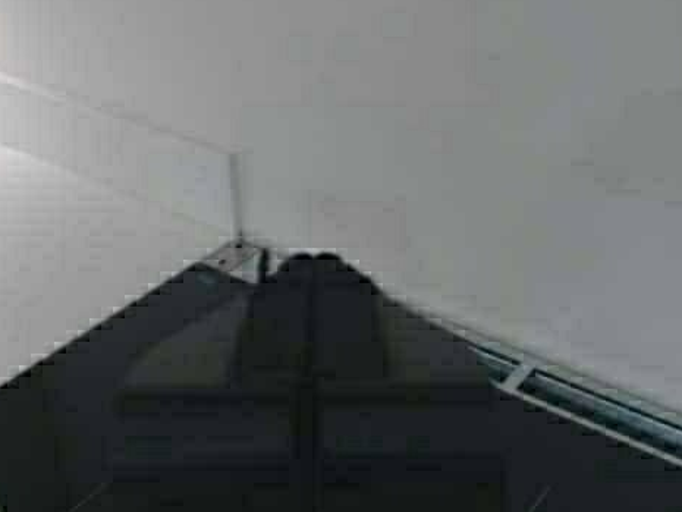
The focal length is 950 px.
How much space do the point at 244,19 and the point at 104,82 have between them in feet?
0.82

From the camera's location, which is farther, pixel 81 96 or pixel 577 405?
pixel 81 96

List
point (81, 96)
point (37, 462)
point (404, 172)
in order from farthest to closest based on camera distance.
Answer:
point (81, 96) → point (404, 172) → point (37, 462)

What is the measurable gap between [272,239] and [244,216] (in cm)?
4.5

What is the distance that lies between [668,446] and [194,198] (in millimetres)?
573

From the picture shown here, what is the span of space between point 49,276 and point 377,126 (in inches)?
15.24

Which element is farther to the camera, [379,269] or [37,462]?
[379,269]

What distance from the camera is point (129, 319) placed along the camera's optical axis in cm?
92.2

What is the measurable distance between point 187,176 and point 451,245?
13.38 inches

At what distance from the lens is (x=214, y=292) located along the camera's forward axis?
0.96m

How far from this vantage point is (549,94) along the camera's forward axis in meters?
0.76

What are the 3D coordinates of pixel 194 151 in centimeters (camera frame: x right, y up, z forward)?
(-16.2, 11.6, 104.3)

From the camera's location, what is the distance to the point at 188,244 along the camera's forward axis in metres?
1.05

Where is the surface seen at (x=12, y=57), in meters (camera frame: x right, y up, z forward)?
(-0.413, 0.250, 1.180)

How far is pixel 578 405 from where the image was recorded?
32.48 inches

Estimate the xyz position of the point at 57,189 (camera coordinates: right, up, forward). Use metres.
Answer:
(-0.349, 0.082, 1.163)

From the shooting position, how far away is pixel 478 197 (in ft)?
2.78

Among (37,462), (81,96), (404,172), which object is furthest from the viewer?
(81,96)

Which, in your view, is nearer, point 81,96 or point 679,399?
point 679,399

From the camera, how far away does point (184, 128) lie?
104.3 cm

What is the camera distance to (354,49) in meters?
0.86

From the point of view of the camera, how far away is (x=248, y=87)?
95.8 centimetres

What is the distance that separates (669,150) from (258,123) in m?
0.42
